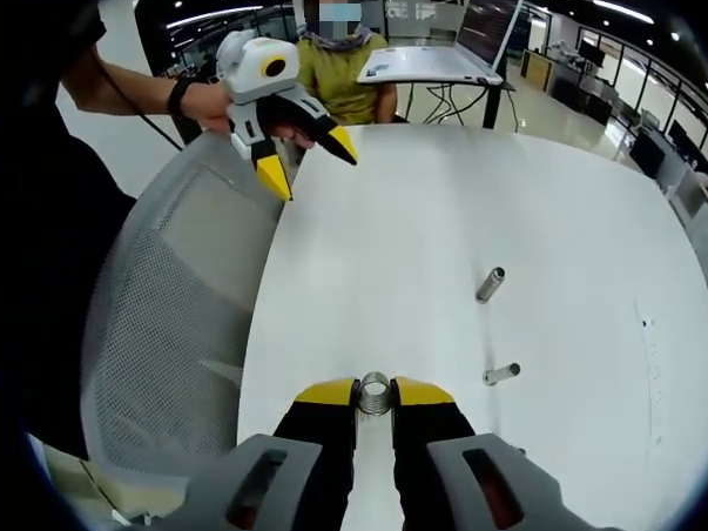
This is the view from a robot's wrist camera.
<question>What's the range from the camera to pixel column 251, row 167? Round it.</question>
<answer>Estimated at 0.35 m.</answer>
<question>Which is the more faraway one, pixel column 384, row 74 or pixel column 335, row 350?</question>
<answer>Pixel column 384, row 74 is further.</answer>
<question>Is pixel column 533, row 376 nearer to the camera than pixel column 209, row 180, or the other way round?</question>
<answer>It's pixel column 533, row 376.</answer>
